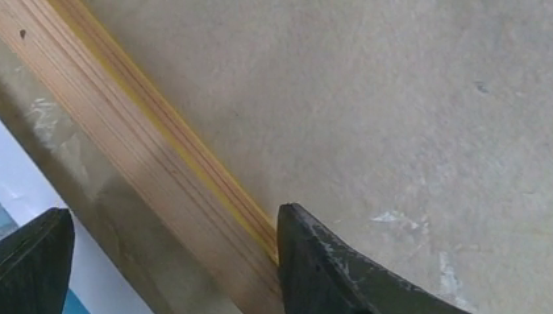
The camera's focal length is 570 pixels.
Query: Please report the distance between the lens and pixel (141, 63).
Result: The camera is 154 millimetres from pixel (141, 63).
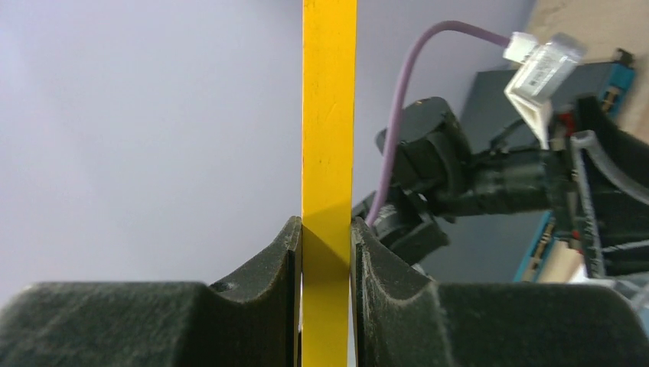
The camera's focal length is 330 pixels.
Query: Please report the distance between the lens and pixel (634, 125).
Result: The camera is 440 millimetres from pixel (634, 125).
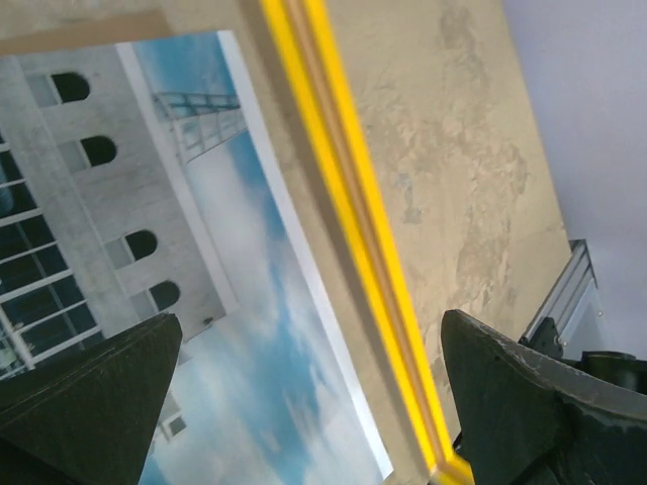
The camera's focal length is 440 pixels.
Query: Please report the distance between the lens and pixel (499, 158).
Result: The camera is 578 millimetres from pixel (499, 158).
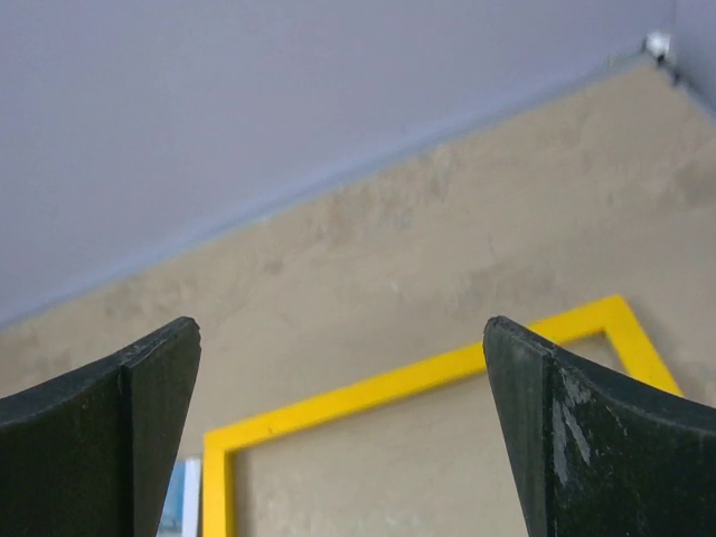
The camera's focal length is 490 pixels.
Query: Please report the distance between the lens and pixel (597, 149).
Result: The camera is 424 millimetres from pixel (597, 149).
